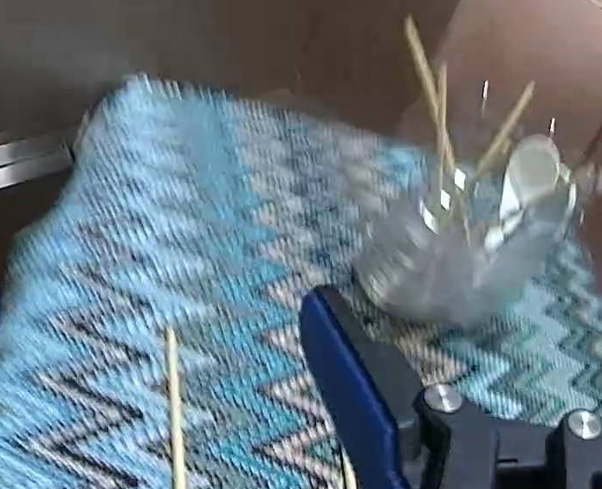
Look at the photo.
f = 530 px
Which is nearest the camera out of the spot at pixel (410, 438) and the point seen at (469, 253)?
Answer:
The spot at pixel (410, 438)
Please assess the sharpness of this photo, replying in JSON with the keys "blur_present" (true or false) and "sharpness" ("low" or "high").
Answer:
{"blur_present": true, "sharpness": "low"}
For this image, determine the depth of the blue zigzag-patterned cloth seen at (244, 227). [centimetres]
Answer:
42.8 centimeters
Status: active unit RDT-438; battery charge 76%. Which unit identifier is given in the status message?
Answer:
The unit identifier given is RDT-438.
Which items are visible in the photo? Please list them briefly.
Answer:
Patterned cloth, container, thin sticks, spoon-shaped utensil, gripper.
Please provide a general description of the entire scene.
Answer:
A zigzag-patterned cloth, mostly in blue tones, covers a surface on which a container holds thin sticks and a pale, spoon-shaped utensil. Another thin, light-coloured stick lies on the cloth. Part of a black and blue gripper extends into view from the bottom of the photo.
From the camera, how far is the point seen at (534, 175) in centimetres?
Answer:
39.5 centimeters
